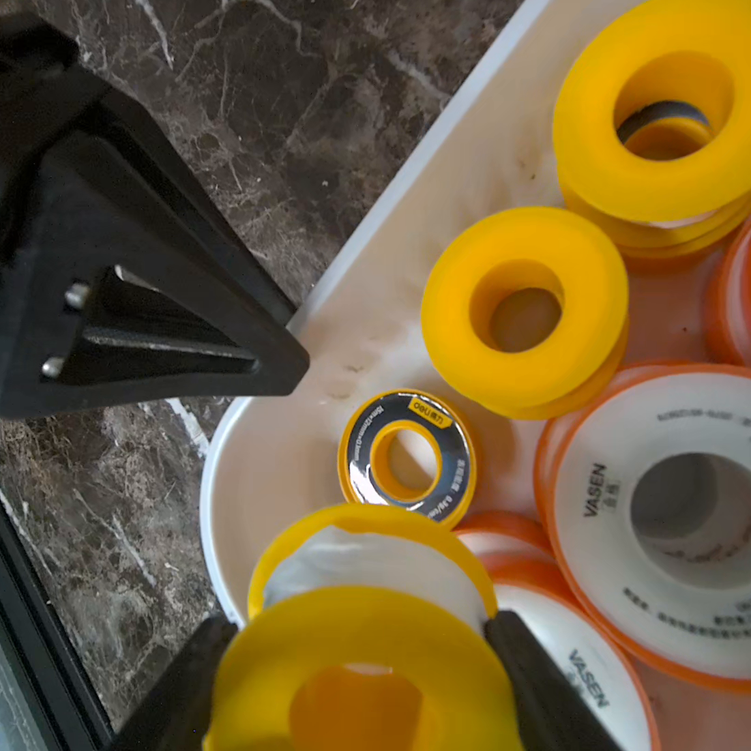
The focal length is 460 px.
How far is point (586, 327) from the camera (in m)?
0.12
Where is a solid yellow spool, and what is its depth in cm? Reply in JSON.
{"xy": [318, 724], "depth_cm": 8.5}
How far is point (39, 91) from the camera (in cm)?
9.9
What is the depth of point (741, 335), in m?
0.13
